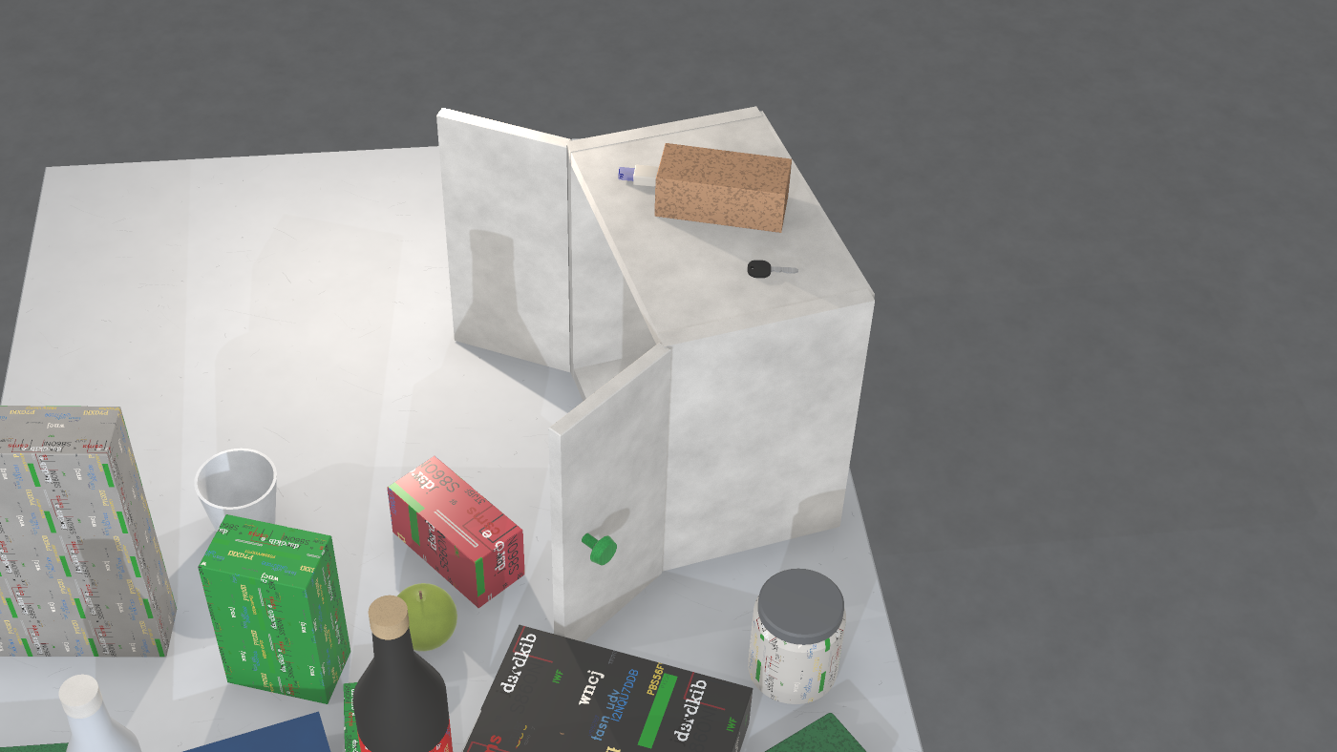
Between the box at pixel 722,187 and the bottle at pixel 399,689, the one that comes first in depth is the bottle.
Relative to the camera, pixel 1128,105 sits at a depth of 377 cm.
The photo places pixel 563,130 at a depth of 365 cm.
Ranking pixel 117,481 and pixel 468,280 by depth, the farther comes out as pixel 468,280.
